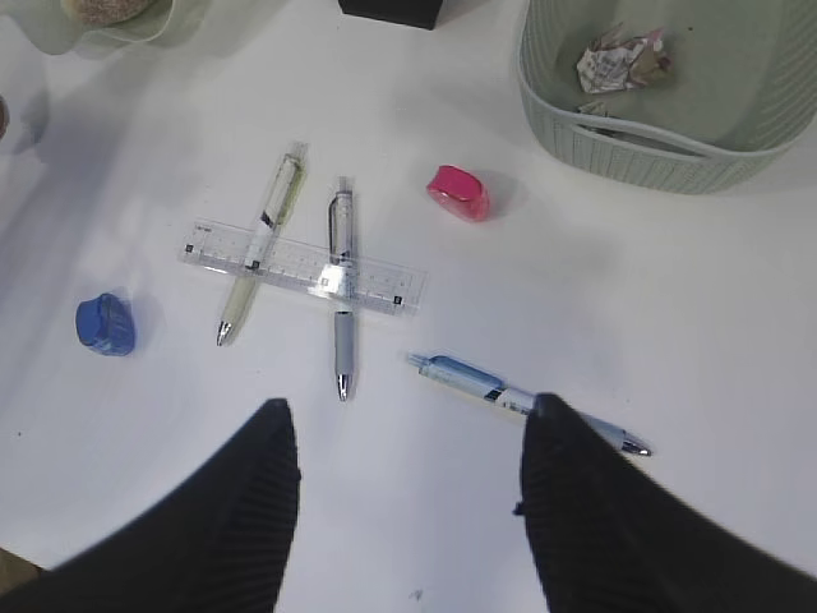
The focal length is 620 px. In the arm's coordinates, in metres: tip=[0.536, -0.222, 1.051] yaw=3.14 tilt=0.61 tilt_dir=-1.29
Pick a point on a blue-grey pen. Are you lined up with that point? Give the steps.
Blue-grey pen: pixel (443, 369)
Spot straight below the gripper: (482, 391)
Gap right in the image ≈ -0.023 m
Gap up in the image ≈ 0.013 m
Image right, in the arm's axes = (cos(yaw), sin(yaw)) = (cos(3.14), sin(3.14)) = (-1.000, 0.002)
Image up, in the arm's axes = (-sin(yaw), cos(yaw)) = (-0.002, -1.000)
Move = gap right × image right + gap up × image up = -0.023 × (-1.000, 0.002) + 0.013 × (-0.002, -1.000) = (0.023, -0.013) m
New position = tip + move = (0.536, -0.222) + (0.023, -0.013) = (0.559, -0.235) m
Length of the move = √(0.023² + (-0.013)²) = 0.026 m
Lined up (within 0.02 m)? 0.026 ≥ 0.02, so no
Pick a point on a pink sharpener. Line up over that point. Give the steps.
Pink sharpener: pixel (455, 188)
Spot straight below the gripper: (482, 391)
Gap right in the image ≈ -0.011 m
Gap up in the image ≈ 0.122 m
Image right, in the arm's axes = (cos(yaw), sin(yaw)) = (cos(3.14), sin(3.14)) = (-1.000, 0.002)
Image up, in the arm's axes = (-sin(yaw), cos(yaw)) = (-0.002, -1.000)
Move = gap right × image right + gap up × image up = -0.011 × (-1.000, 0.002) + 0.122 × (-0.002, -1.000) = (0.011, -0.122) m
New position = tip + move = (0.536, -0.222) + (0.011, -0.122) = (0.547, -0.344) m
Length of the move = √(0.011² + (-0.122)²) = 0.122 m
Lined up before the move (within 0.02 m)? 0.122 ≥ 0.02, so no
